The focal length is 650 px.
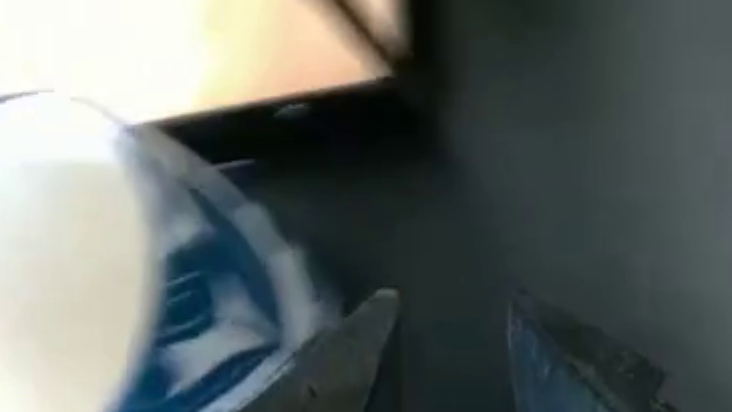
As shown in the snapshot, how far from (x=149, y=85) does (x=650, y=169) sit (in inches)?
6.33

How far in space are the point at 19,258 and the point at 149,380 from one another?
0.04 m

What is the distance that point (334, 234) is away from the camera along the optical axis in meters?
0.23

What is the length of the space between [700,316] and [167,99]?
0.17 m

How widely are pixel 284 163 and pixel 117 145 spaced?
0.11 m

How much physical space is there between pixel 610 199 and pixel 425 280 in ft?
0.21

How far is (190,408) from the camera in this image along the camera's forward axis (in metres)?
0.13

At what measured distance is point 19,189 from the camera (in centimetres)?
14.0

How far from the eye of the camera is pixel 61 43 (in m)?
0.23

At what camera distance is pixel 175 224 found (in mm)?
129

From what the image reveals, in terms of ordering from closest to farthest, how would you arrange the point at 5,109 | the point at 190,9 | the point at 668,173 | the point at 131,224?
the point at 131,224
the point at 5,109
the point at 668,173
the point at 190,9

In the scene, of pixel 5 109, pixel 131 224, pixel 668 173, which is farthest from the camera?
pixel 668 173

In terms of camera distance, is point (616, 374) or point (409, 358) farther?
point (409, 358)

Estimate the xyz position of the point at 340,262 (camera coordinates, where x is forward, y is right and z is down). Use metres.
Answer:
(0.225, -0.008, 0.019)

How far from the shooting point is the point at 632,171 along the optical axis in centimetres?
19.7

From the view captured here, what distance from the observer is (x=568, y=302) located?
195 millimetres

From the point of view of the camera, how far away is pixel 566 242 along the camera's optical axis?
20.0 centimetres

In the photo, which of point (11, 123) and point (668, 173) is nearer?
point (11, 123)

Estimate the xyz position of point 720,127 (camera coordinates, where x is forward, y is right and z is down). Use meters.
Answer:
(0.190, 0.107, -0.024)

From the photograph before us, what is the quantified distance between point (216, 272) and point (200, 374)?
2.1 centimetres

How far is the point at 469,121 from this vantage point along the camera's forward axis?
8.66 inches

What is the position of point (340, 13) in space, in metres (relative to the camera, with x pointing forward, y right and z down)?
(0.149, -0.006, -0.044)
